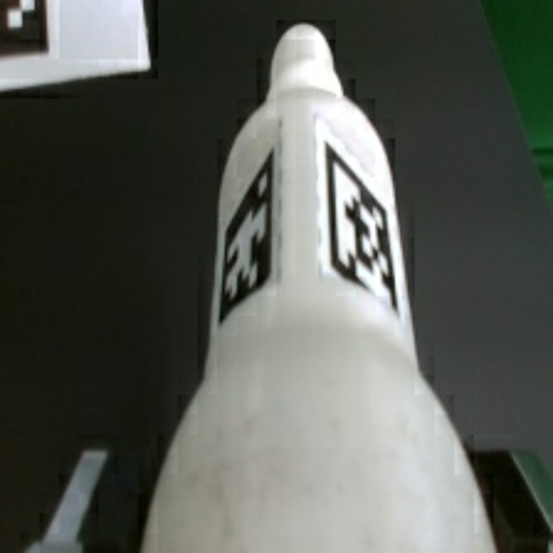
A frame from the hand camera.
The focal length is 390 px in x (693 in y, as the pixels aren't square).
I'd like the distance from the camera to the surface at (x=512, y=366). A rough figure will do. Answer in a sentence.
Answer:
The distance between the lens and the surface at (x=512, y=366) is 0.22 meters.
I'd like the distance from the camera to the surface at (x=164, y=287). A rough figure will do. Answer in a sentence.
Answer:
The distance between the lens and the surface at (x=164, y=287) is 0.19 meters.
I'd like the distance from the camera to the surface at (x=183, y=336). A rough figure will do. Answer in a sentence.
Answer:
The distance between the lens and the surface at (x=183, y=336) is 0.18 meters.
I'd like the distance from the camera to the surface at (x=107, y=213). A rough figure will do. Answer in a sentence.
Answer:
The distance between the lens and the surface at (x=107, y=213) is 0.19 meters.
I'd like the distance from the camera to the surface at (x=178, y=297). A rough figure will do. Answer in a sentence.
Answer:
The distance between the lens and the surface at (x=178, y=297) is 0.19 meters.
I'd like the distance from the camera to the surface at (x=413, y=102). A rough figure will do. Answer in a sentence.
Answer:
The distance between the lens and the surface at (x=413, y=102) is 0.26 meters.
